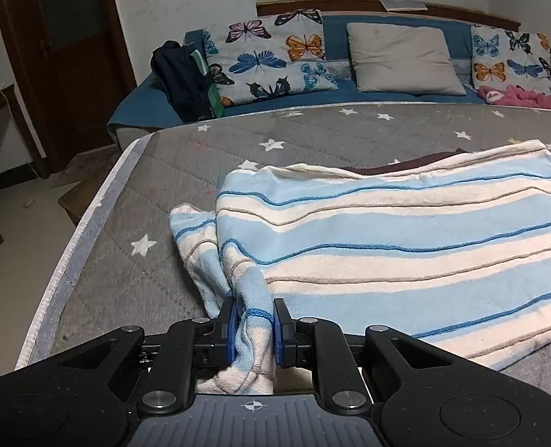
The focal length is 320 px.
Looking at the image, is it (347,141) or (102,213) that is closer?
(102,213)

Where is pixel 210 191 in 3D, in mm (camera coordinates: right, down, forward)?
(-63, -31, 308)

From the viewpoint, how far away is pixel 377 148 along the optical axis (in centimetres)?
34.2

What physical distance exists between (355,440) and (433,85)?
170.5 cm

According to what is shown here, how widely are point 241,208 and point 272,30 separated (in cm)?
148.7

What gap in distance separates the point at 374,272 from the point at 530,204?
0.175 metres

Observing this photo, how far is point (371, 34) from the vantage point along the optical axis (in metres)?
1.428

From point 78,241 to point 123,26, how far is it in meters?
1.777

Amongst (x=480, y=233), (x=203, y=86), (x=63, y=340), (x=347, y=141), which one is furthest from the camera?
(x=203, y=86)

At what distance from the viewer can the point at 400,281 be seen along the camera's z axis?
0.186 m

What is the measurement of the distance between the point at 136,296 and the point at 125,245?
0.210 feet

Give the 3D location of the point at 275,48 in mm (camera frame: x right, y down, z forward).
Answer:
(10, -837, 1393)

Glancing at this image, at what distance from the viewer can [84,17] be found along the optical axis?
149.9cm

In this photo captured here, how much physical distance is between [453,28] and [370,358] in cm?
209.7

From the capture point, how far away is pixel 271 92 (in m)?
1.385

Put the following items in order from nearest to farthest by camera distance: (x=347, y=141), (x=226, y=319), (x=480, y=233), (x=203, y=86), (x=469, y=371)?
(x=469, y=371)
(x=226, y=319)
(x=480, y=233)
(x=347, y=141)
(x=203, y=86)

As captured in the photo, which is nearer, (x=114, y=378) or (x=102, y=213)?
(x=114, y=378)

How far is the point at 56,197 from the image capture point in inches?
65.80

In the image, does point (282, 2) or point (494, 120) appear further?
point (282, 2)

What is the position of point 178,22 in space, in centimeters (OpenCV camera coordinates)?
(-52.0, -112.6, 149.8)

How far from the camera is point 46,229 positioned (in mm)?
1429

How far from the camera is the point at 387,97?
1346mm

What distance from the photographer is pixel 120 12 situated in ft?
4.573
